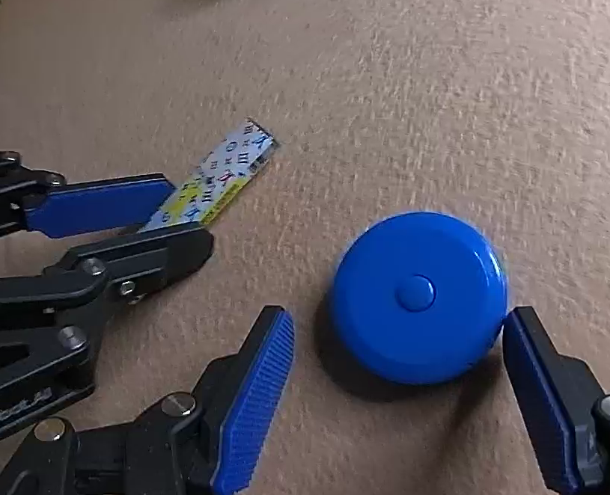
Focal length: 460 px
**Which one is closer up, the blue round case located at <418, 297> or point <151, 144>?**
the blue round case located at <418, 297>

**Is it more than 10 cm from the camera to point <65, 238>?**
yes

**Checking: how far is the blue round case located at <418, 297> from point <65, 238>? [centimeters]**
~17 cm

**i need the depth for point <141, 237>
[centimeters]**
~14 cm

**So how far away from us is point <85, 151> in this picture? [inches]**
~9 in

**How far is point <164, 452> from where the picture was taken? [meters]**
~0.07 m

